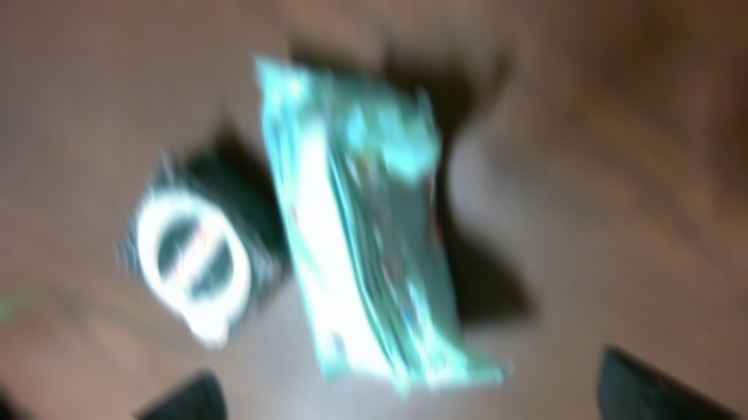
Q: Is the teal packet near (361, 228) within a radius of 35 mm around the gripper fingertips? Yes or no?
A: no
